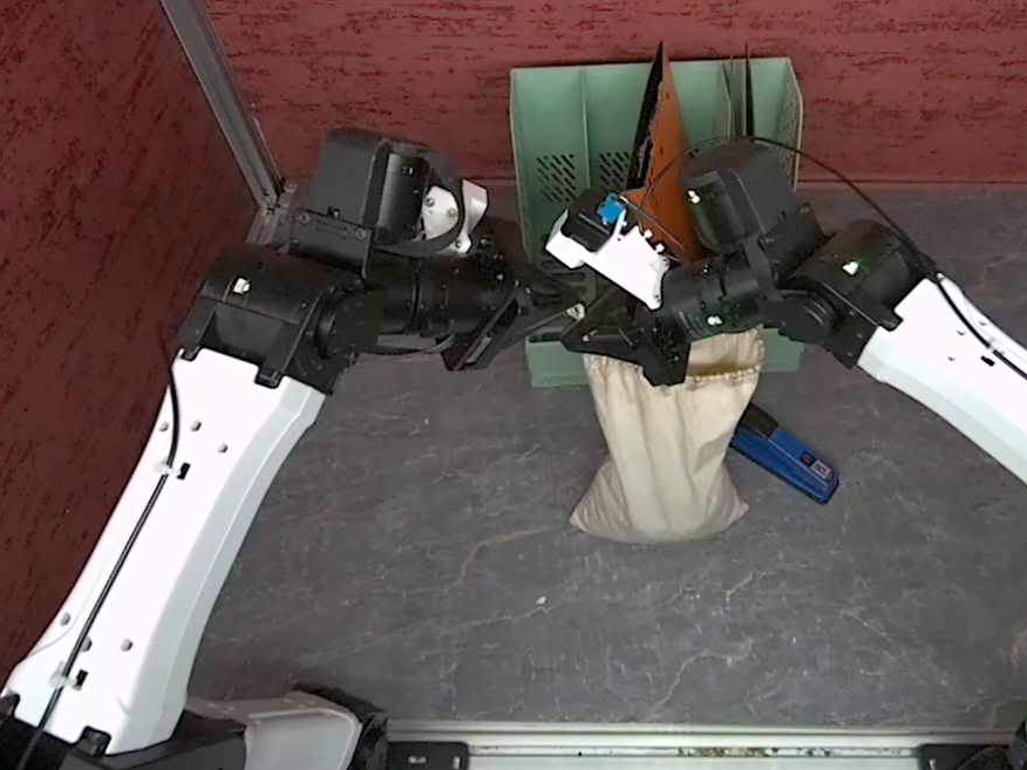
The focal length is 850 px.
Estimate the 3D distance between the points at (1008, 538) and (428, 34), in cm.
90.1
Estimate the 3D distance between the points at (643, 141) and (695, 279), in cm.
28.1
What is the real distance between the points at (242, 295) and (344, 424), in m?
0.589
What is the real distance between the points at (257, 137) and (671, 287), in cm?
82.1
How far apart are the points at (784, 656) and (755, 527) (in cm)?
13.1
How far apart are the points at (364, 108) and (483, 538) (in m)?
0.611
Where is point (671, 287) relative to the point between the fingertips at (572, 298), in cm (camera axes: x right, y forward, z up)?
7.5, -4.5, 0.9
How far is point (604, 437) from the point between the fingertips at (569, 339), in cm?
10.8
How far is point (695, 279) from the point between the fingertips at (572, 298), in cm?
10.9
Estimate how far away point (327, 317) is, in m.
0.442
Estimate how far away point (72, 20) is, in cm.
84.1
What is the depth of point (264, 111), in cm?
117.6
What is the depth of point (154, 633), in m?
0.392
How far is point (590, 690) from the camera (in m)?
0.811
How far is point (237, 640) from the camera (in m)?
0.837
